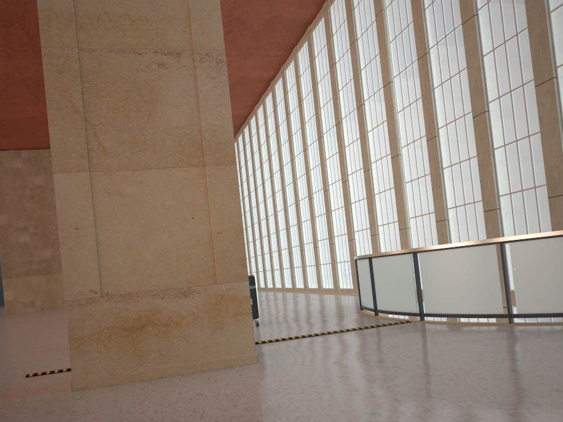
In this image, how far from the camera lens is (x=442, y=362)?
773 centimetres

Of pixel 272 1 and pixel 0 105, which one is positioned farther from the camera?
pixel 0 105

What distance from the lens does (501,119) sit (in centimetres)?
1895

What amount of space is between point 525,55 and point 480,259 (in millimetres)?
9545

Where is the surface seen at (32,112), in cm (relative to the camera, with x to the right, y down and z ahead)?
(-2139, -839, 4817)

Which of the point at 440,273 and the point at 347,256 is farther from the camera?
the point at 347,256

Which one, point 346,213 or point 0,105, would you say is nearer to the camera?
point 346,213

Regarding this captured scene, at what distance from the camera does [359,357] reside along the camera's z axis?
883 centimetres

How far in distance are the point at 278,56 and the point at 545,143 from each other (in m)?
27.4

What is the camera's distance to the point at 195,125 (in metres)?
9.71

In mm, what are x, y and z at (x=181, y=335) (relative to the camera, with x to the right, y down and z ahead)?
(-1699, 2109, 9122)

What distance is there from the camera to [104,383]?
868 centimetres

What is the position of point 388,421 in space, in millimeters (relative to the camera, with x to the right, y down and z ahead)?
(1042, 2043, 5141)

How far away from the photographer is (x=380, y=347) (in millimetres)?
9594

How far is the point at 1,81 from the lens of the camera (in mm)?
40761

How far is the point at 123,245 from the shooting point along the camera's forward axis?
29.9 ft

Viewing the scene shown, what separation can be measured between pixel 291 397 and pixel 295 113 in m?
36.0

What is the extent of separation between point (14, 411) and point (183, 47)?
6452mm

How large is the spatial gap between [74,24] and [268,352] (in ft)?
22.1

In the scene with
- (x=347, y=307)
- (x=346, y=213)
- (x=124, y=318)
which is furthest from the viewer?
(x=346, y=213)

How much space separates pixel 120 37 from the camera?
31.4 ft

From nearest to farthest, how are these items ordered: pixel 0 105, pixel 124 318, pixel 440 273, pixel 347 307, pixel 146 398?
pixel 146 398, pixel 124 318, pixel 440 273, pixel 347 307, pixel 0 105

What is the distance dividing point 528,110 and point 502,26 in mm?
3195
